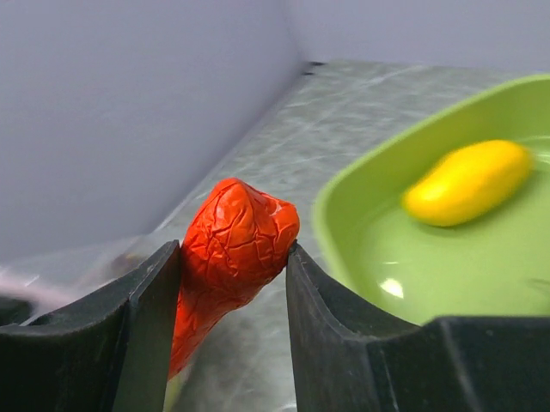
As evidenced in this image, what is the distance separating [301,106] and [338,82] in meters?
0.075

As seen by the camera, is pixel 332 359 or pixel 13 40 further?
pixel 13 40

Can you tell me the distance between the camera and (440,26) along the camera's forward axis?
519mm

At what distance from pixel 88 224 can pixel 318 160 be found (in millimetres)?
374

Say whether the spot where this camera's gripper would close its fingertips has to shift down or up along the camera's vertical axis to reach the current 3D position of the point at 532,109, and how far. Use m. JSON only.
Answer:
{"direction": "up", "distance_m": 0.113}

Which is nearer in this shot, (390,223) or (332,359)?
(332,359)

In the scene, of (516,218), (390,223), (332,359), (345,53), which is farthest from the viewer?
(345,53)

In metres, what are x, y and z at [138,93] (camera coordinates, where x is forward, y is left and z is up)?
(0.563, 0.212, 0.174)

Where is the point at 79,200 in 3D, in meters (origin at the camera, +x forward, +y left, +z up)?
(0.555, 0.303, 0.009)

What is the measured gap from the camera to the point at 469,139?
0.402 metres

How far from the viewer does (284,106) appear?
2.222 ft

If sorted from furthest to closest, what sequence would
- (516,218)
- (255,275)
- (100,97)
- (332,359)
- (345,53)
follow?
(345,53) → (100,97) → (516,218) → (255,275) → (332,359)

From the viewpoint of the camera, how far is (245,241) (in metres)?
0.130

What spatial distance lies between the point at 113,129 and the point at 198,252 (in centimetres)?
49.4

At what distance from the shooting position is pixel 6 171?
0.478m

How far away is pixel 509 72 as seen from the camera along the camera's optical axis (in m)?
0.497

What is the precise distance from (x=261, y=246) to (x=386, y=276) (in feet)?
0.933

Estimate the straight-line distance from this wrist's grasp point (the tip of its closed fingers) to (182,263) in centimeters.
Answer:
2.1

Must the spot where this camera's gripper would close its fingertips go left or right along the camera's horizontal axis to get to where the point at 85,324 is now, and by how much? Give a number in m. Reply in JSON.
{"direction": "left", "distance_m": 0.018}

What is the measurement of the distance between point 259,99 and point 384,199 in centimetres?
38.8

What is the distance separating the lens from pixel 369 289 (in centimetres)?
37.6

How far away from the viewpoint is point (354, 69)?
65.3 centimetres

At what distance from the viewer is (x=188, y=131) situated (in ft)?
2.099

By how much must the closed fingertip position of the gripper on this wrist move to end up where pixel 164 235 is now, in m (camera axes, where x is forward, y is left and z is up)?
(0.444, 0.163, -0.030)

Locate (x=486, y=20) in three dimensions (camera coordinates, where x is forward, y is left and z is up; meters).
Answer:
(0.473, -0.259, 0.229)

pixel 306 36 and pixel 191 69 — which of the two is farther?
pixel 306 36

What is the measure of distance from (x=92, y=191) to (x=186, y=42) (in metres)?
0.281
